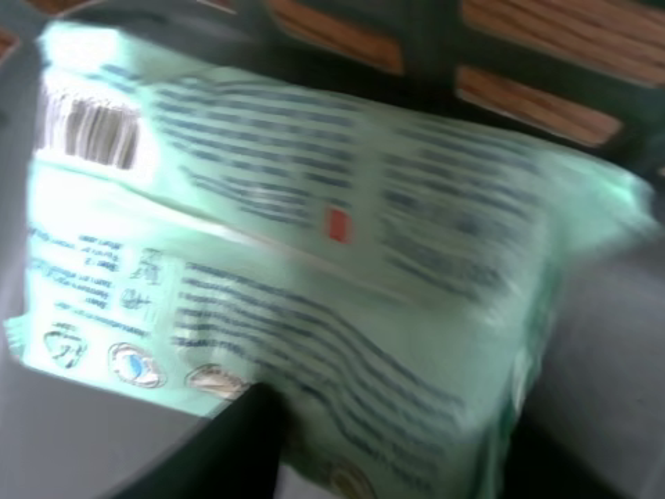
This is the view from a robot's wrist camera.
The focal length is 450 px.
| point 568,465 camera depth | 60mm |
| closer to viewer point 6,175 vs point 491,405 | Point 491,405 |
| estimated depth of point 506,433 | 72mm |
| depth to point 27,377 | 137mm |
